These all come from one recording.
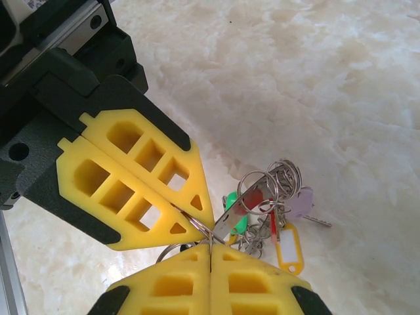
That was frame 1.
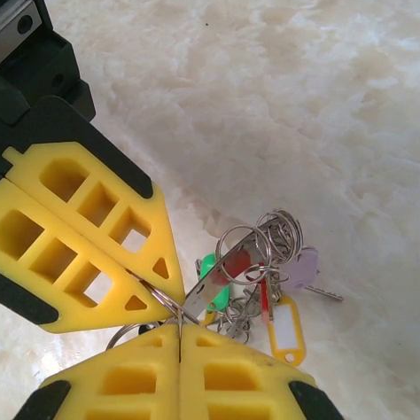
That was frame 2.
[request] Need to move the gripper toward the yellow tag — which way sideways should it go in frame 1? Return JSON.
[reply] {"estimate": "right"}
